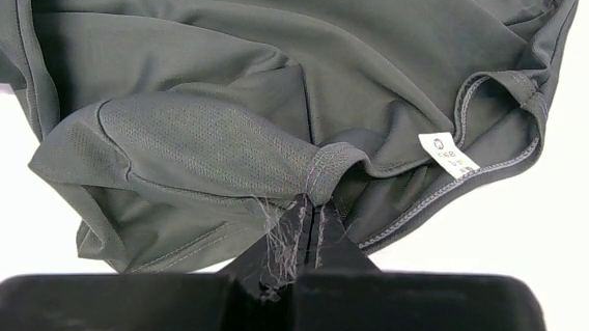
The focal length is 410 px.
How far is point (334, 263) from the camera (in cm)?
8.6
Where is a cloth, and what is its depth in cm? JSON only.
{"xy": [208, 65], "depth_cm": 23.6}
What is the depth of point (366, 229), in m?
0.193
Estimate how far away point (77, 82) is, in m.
0.230
